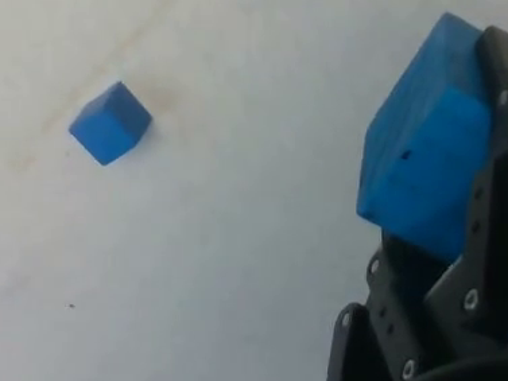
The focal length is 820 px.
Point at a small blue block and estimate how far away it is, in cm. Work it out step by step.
Position in the image: (112, 121)
Endpoints: (85, 148), (137, 101)
Span in pixels = √((137 − 85)² + (148 − 101)²) = 70 px
Real span ≈ 3.9 cm
Distance from the camera = focal length × real span / span in pixels = 820 × 3.9 / 70 = 45.7 cm
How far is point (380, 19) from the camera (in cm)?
42.4
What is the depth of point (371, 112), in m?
0.457
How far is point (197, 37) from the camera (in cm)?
44.0
